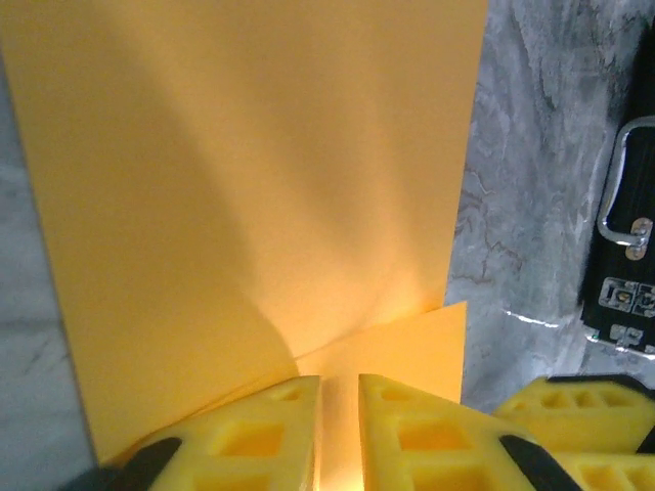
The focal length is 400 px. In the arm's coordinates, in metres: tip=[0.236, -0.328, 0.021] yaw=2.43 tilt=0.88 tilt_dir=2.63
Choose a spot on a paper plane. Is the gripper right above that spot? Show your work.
Paper plane: at (256, 184)
Where the gripper would land: (315, 384)
Offset right in the image ≈ -0.015 m
Offset up in the image ≈ 0.050 m
Image right, in the arm's axes = (cos(yaw), sin(yaw)) = (cos(2.43), sin(2.43)) = (-0.757, 0.653)
Image up, in the arm's axes = (-sin(yaw), cos(yaw)) = (-0.653, -0.757)
Move = offset right × image right + offset up × image up = -0.015 × (-0.757, 0.653) + 0.050 × (-0.653, -0.757) = (-0.021, -0.048) m
Goal = tip + move = (0.236, -0.328) + (-0.021, -0.048) = (0.215, -0.376) m
Length of the move = √((-0.021)² + (-0.048)²) = 0.052 m
Lined up (within 0.02 m)? 0.052 ≥ 0.02, so no
